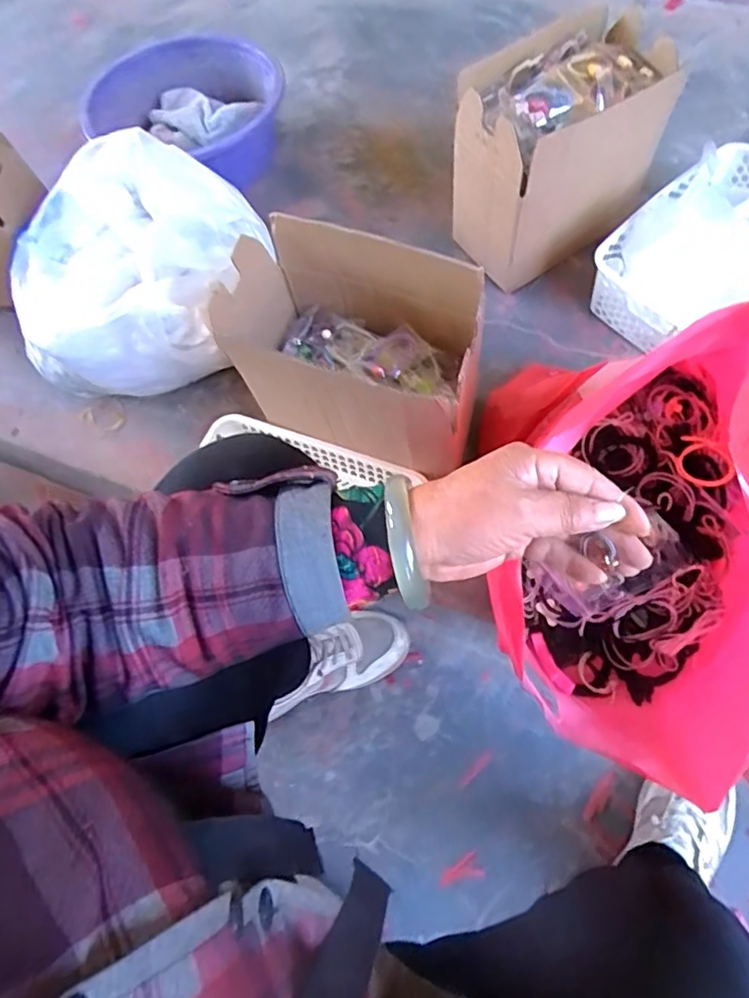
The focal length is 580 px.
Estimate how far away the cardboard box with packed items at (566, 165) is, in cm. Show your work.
Edge pixels: (555, 20), (553, 267)
Physical span ≈ 31.3 cm
Span in the image = sqrt((555 - 553)^2 + (267 - 20)^2) = 247 px
Depth = focal length * physical span / span in the image = 580 * 31.3 / 247 = 73.5 cm
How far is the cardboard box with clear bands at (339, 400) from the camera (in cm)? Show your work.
Edge pixels: (211, 297), (477, 385)
Physical span ≈ 27.7 cm
Span in the image = sqrt((477 - 211)^2 + (385 - 297)^2) = 280 px
Depth = focal length * physical span / span in the image = 580 * 27.7 / 280 = 57.4 cm
